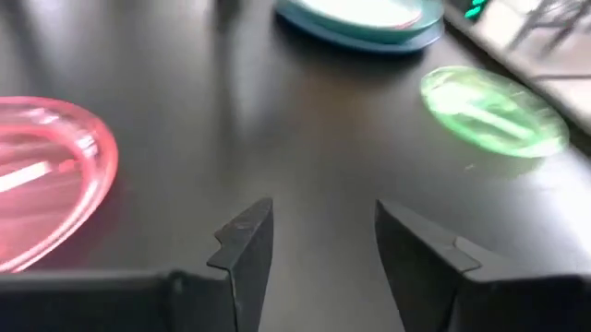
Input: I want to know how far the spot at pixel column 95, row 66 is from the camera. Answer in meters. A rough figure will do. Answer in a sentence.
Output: The z-distance from the camera to the spot at pixel column 95, row 66 is 0.30 meters.
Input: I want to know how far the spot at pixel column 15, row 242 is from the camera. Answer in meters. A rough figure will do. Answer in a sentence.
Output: The z-distance from the camera to the spot at pixel column 15, row 242 is 0.18 meters.
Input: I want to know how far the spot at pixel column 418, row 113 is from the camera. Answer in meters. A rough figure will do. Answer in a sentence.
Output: The z-distance from the camera to the spot at pixel column 418, row 113 is 0.33 meters.
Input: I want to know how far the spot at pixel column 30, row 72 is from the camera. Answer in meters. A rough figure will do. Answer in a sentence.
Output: The z-distance from the camera to the spot at pixel column 30, row 72 is 0.28 meters.
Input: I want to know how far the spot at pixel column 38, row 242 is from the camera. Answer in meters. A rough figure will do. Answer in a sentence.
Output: The z-distance from the camera to the spot at pixel column 38, row 242 is 0.18 meters.
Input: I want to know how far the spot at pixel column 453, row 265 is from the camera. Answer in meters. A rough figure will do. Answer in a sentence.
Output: The z-distance from the camera to the spot at pixel column 453, row 265 is 0.06 meters.
